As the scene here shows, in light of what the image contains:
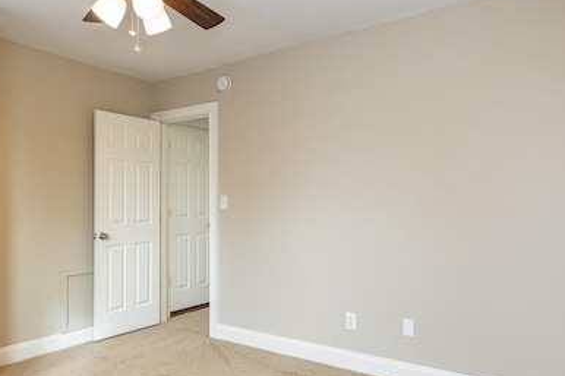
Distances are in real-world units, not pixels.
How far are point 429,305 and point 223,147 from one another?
2.15m

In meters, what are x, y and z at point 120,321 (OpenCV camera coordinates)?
(-1.50, 1.23, 3.93)

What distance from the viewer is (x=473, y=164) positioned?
2.82 m

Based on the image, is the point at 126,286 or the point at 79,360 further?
the point at 126,286

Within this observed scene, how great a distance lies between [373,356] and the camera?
3132 millimetres

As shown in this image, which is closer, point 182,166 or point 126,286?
point 126,286

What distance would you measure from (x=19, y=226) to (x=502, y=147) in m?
3.50

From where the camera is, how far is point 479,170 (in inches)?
110

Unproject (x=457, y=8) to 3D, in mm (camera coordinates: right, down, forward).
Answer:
(1104, -1140, 2904)

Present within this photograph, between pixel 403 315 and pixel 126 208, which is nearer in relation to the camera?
pixel 403 315

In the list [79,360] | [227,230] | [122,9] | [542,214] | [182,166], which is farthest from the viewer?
[182,166]

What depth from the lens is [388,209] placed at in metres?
3.12

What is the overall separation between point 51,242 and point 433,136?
3.10m

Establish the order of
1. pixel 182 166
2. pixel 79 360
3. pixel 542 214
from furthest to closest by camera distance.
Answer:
1. pixel 182 166
2. pixel 79 360
3. pixel 542 214

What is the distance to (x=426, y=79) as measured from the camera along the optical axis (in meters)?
3.01

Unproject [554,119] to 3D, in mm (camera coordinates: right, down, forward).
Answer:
(1531, -385, 2599)

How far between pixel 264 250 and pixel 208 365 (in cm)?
101

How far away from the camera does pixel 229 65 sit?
155 inches

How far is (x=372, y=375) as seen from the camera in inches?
122

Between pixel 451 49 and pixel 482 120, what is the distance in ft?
1.69

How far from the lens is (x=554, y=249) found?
8.47 feet

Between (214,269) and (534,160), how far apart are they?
8.58ft

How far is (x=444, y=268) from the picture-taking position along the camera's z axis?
2.89 m
